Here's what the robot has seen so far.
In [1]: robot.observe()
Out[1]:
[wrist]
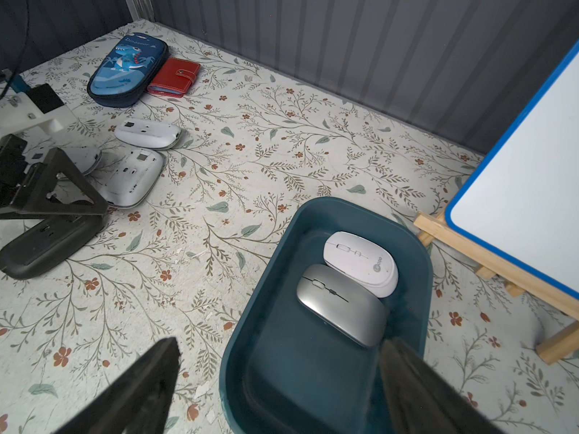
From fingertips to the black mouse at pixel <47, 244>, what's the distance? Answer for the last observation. 361mm
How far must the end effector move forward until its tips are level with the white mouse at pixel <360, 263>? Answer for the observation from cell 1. 181mm
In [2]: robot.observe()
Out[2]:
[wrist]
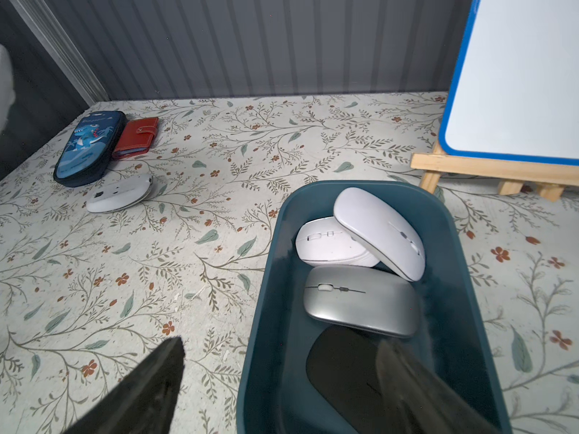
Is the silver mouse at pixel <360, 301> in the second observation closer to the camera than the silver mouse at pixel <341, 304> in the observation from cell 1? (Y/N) Y
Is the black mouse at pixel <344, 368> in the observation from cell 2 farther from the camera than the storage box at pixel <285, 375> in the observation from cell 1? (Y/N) N
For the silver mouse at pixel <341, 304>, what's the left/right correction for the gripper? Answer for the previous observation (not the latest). right 65mm
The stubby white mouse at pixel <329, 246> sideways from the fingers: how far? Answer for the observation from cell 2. right 50mm
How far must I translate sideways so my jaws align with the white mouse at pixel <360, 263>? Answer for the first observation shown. right 93mm
